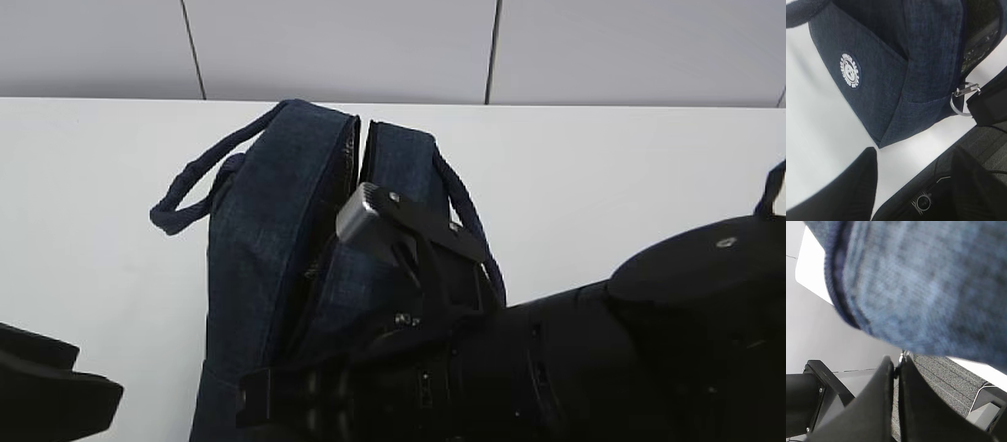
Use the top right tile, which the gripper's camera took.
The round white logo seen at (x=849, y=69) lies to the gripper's left.
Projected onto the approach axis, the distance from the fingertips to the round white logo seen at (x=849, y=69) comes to 5 in.
